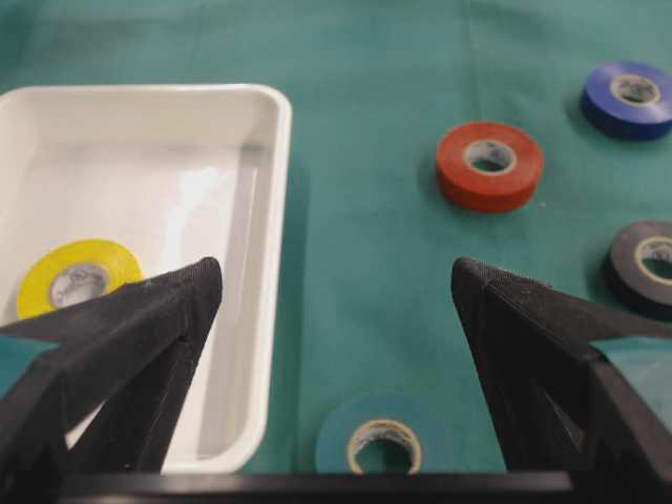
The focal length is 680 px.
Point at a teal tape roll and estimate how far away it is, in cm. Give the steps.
Pixel: (372, 417)
Edge pixels: (319, 432), (445, 434)
Apparent span = √((445 - 319)² + (434 - 432)²) = 126 px
Actual span ≈ 6.7 cm
Distance from the camera = focal length · actual span / apparent span = 680 · 6.7 / 126 = 36.2 cm
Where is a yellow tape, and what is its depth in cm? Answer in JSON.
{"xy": [89, 267], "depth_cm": 42.8}
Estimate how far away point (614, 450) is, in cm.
8.9
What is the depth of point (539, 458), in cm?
12.3
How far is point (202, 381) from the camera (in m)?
0.396
